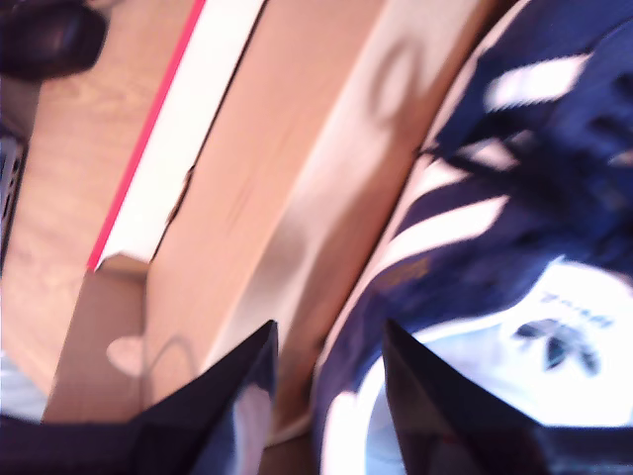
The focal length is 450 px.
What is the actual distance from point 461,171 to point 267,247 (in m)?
0.081

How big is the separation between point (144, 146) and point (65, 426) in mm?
318

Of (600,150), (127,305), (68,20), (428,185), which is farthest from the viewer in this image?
(68,20)

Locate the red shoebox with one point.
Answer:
(149, 148)

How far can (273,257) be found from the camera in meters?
0.189

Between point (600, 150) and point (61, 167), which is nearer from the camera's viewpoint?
point (600, 150)

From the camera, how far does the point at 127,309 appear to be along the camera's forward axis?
0.345m

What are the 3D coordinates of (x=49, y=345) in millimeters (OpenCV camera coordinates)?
(-260, 104, 432)

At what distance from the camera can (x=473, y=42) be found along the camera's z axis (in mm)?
194

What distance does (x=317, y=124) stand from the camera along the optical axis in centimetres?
17.1

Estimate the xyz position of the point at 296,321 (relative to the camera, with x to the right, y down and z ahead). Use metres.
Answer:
(-0.013, 0.040, 0.215)

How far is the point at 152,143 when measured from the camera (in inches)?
13.45

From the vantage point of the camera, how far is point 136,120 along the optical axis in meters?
0.405

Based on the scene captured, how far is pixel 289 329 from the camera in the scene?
0.706ft

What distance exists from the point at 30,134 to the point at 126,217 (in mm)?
248

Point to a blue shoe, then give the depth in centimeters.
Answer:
(514, 248), 14.1 centimeters

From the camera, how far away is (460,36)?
0.614ft

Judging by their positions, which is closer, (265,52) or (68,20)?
(265,52)

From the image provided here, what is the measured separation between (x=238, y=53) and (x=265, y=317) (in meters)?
0.220
